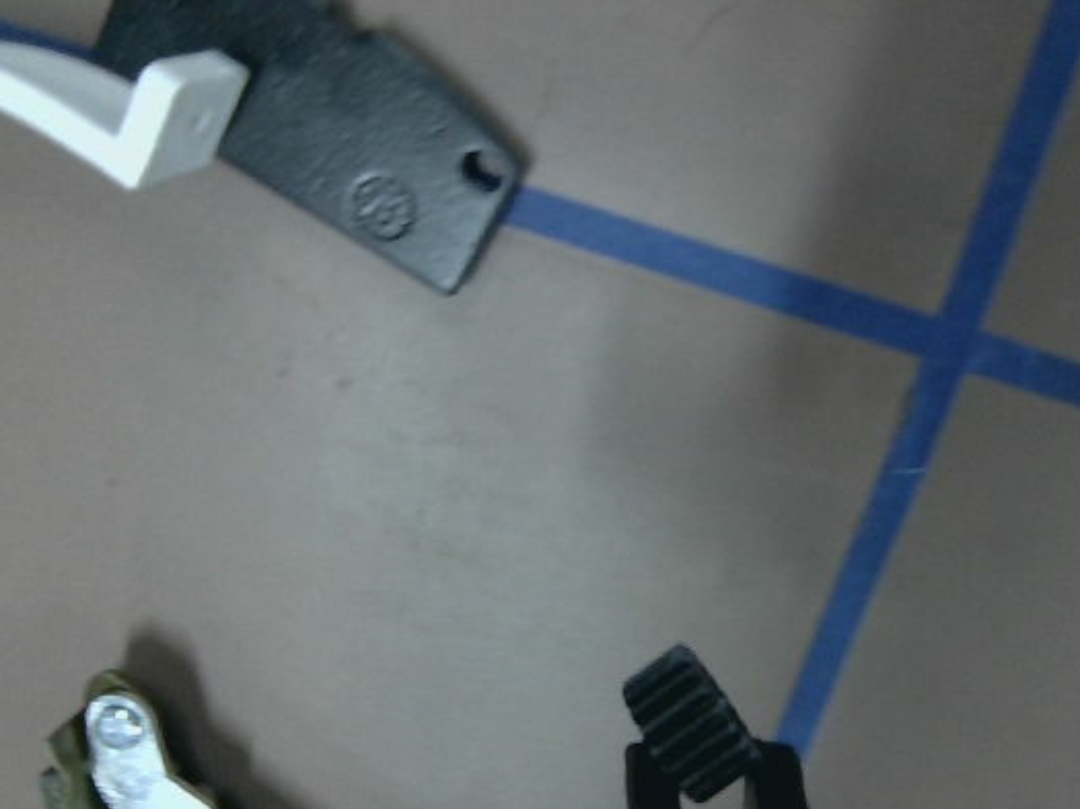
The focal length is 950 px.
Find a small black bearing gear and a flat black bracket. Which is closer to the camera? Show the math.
Small black bearing gear: pixel (686, 723), depth ≈ 15.3 cm
Flat black bracket: pixel (332, 159), depth ≈ 20.4 cm
Comparison: 15.3 < 20.4
Closer: small black bearing gear
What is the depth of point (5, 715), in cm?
27.0
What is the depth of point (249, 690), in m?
0.261
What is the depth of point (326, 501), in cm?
24.1
